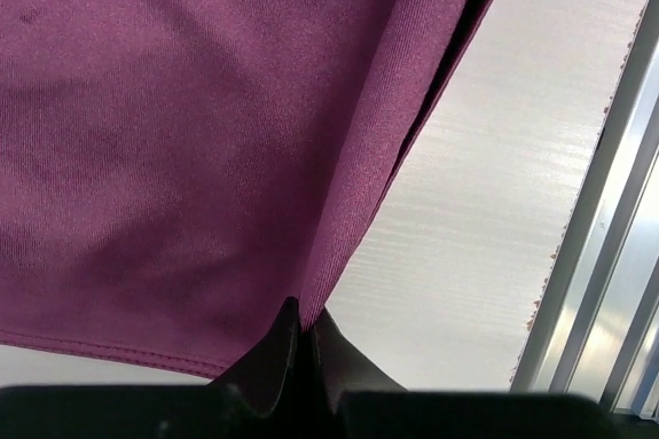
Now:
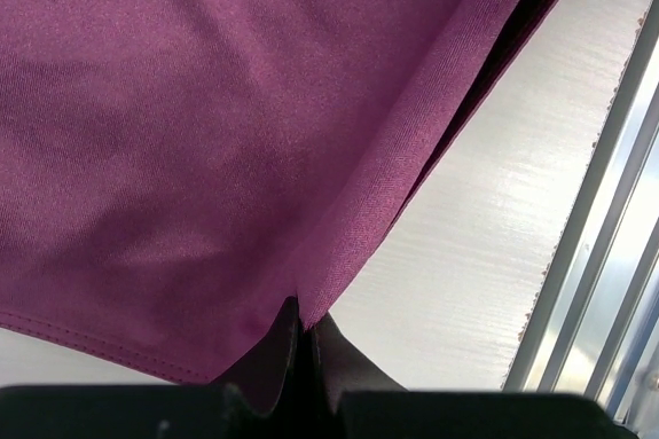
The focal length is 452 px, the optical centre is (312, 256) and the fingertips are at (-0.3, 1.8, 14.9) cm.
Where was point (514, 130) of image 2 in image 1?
[511, 99]
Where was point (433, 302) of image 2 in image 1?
[430, 292]
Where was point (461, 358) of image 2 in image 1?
[465, 350]
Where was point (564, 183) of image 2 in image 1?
[572, 156]
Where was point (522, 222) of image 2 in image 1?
[525, 202]
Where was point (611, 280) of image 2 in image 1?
[633, 259]
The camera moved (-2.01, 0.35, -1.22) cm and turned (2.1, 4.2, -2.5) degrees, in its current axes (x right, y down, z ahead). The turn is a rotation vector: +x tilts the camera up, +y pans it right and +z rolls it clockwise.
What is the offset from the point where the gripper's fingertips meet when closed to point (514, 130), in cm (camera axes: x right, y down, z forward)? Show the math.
In image 1: (511, 99)
Lens distortion: small
Without the rotation = (511, 99) rotated by (-2.1, -4.2, 2.5) degrees = (477, 129)
Parallax in x = 477 - 514 = -37 px
Pixels from centre = 477 - 312 = 165 px
Depth = (focal length * move right - pixels from centre * move ahead) / parallax = (452 * (-2.01) - 165 * (-1.22)) / (-37) = (-908.52 - (-201.3)) / (-37) = -707.22 / (-37) = 19.1 cm
Right of the camera = (x - centre x) * depth / focal length = (514 - 312) * 19.1 / 452 = 8.5 cm
Down from the camera = (y - centre y) * depth / focal length = (130 - 256) * 19.1 / 452 = -5.3 cm
Offset = (right, down, depth) - fingertips = (8.5, -5.3, 19.1) - (-0.3, 1.8, 14.9) = (8.8, -7.1, 4.2) cm
If I closed now, would that point be between the fingertips? no
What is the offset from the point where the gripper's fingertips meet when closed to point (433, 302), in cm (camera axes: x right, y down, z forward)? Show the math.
In image 1: (430, 292)
Lens distortion: small
Without the rotation = (430, 292) rotated by (-2.1, -4.2, 2.5) degrees = (394, 312)
Parallax in x = 394 - 433 = -39 px
Pixels from centre = 394 - 312 = 82 px
Depth = (focal length * move right - pixels from centre * move ahead) / parallax = (452 * (-2.01) - 82 * (-1.22)) / (-39) = (-908.52 - (-100.04)) / (-39) = -808.48 / (-39) = 20.7 cm
Right of the camera = (x - centre x) * depth / focal length = (433 - 312) * 20.7 / 452 = 5.5 cm
Down from the camera = (y - centre y) * depth / focal length = (302 - 256) * 20.7 / 452 = 2.1 cm
Offset = (right, down, depth) - fingertips = (5.5, 2.1, 20.7) - (-0.3, 1.8, 14.9) = (5.8, 0.3, 5.8) cm
If I closed now, would that point be between the fingertips? no
